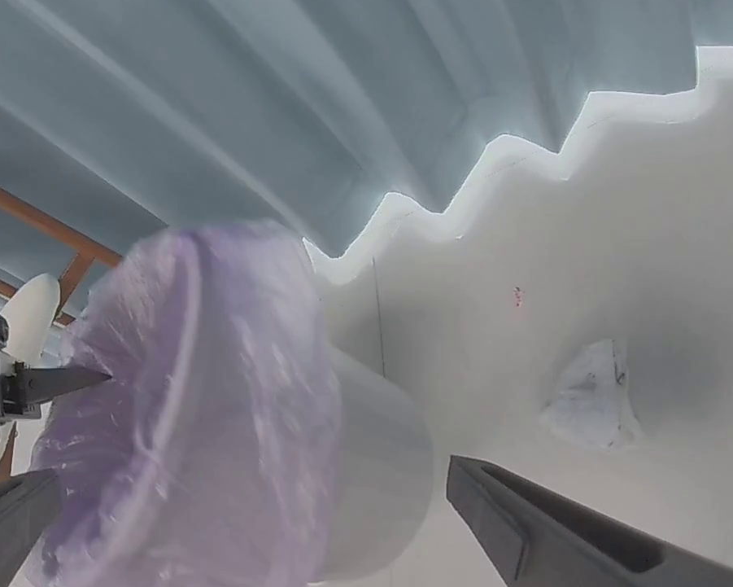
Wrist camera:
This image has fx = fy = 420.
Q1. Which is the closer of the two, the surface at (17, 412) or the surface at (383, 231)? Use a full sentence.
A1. Between the surface at (17, 412) and the surface at (383, 231), the one closer to the camera is the surface at (17, 412).

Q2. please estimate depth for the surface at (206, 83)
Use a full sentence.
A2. In this image, the depth of the surface at (206, 83) is roughly 49.4 cm.

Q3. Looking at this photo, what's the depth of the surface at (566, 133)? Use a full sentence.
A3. The surface at (566, 133) appears at a camera distance of 61.5 cm.

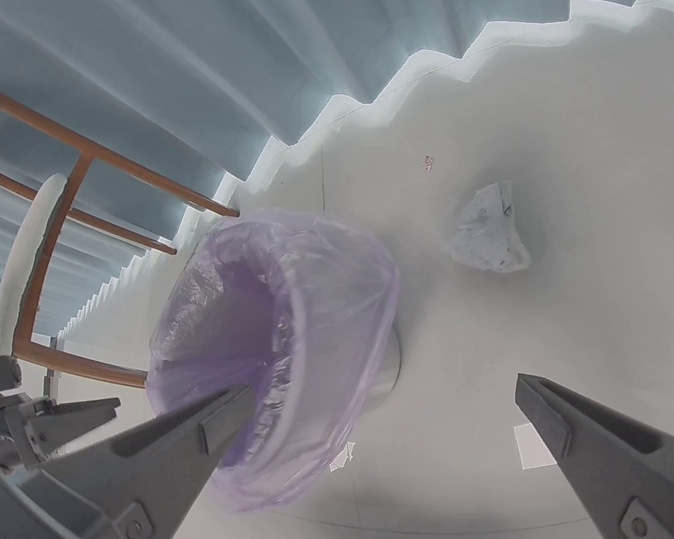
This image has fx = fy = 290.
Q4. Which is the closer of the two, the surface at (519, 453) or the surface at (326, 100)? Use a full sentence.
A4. Between the surface at (519, 453) and the surface at (326, 100), the one closer to the camera is the surface at (519, 453).

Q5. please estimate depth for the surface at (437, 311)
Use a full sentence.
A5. In this image, the depth of the surface at (437, 311) is roughly 38.1 cm.

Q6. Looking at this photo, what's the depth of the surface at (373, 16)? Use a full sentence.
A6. The surface at (373, 16) appears at a camera distance of 41.7 cm.

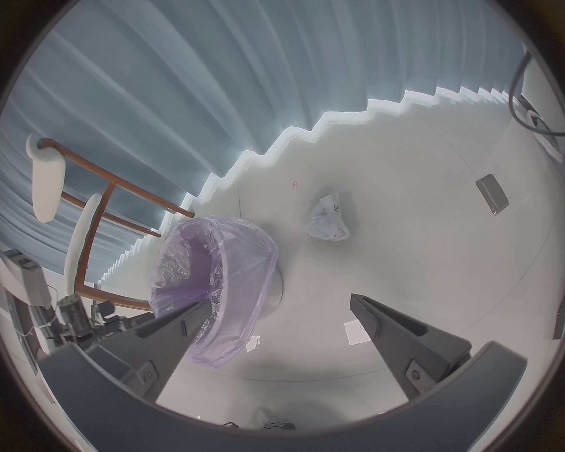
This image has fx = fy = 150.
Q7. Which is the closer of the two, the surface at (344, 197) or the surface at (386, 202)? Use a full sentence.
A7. Between the surface at (344, 197) and the surface at (386, 202), the one closer to the camera is the surface at (386, 202).

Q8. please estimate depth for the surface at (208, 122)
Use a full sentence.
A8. In this image, the depth of the surface at (208, 122) is roughly 45.6 cm.

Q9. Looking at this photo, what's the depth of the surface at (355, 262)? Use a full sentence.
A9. The surface at (355, 262) appears at a camera distance of 33.9 cm.

